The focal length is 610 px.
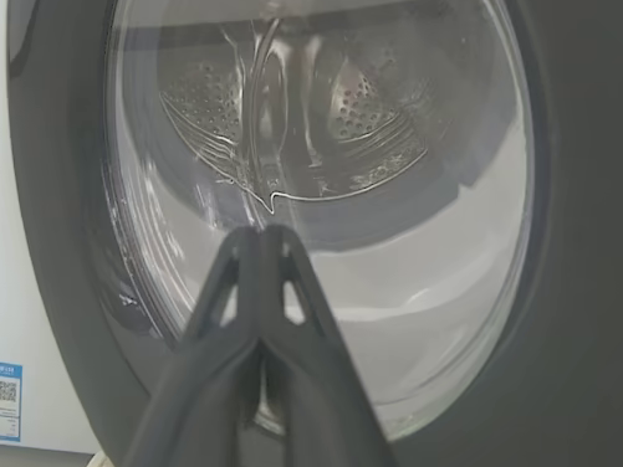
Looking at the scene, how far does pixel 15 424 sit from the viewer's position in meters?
0.63

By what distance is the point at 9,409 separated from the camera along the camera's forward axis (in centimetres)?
61.5

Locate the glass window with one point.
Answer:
(316, 13)

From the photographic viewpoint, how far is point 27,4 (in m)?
0.37

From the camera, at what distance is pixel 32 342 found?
57.2 centimetres

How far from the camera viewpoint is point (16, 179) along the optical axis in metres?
0.45
